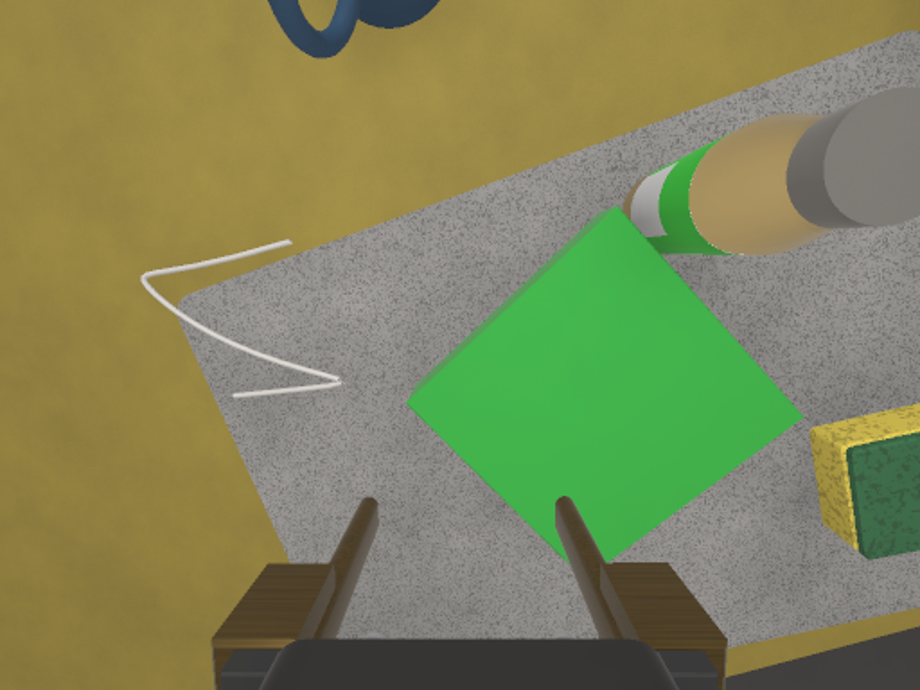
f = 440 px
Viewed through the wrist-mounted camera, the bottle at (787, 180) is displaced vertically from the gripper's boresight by 110 mm up.
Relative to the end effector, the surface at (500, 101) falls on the right.
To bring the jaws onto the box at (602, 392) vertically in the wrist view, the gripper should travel 33 mm up.
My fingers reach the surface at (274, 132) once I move 104 mm left, 170 mm up and 90 mm forward.
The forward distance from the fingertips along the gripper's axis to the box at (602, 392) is 60 mm.
